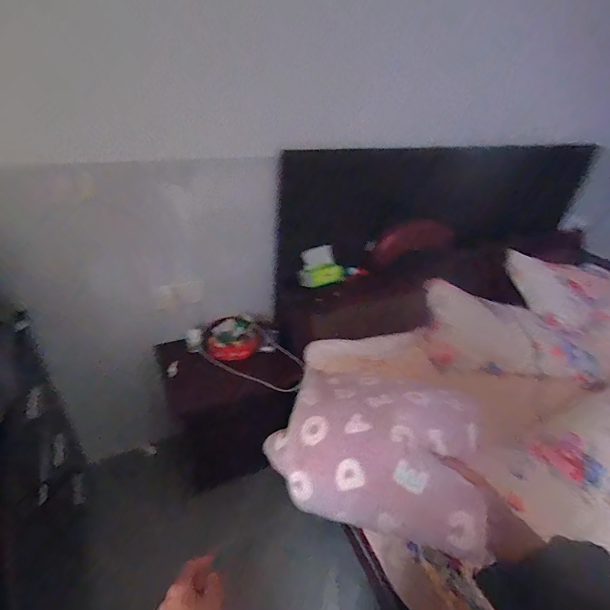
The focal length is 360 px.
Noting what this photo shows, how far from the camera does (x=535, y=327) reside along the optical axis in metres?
1.583

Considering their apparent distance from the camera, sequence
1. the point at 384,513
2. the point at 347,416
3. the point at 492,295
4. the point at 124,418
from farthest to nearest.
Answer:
1. the point at 492,295
2. the point at 124,418
3. the point at 347,416
4. the point at 384,513

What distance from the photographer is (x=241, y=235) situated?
4.320 feet

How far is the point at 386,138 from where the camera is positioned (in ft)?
4.332

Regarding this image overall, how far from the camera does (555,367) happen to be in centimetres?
147.9

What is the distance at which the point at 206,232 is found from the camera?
1300 mm

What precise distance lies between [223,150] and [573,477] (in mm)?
1381

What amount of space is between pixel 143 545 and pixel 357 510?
1146 mm

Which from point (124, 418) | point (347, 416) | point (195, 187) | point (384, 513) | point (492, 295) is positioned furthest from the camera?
point (492, 295)

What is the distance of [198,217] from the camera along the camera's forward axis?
4.163ft

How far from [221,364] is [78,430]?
0.558 metres

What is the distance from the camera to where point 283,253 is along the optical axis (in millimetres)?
1340

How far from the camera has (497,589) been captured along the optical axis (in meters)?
0.423

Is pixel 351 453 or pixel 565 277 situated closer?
pixel 351 453

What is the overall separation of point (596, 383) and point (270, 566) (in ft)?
4.688

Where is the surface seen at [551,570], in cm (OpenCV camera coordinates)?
(28.4, 30.5, 41.2)

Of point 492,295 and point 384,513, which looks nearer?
point 384,513

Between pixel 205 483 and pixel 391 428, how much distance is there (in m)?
1.144

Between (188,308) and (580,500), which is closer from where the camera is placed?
(580,500)

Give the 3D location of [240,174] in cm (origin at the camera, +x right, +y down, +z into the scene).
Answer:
(-21.3, -43.3, 118.7)

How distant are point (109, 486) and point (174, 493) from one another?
228 millimetres

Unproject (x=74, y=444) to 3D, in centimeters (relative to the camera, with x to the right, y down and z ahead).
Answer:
(-79.6, 48.3, 124.0)

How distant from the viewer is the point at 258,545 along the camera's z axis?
4.326 ft
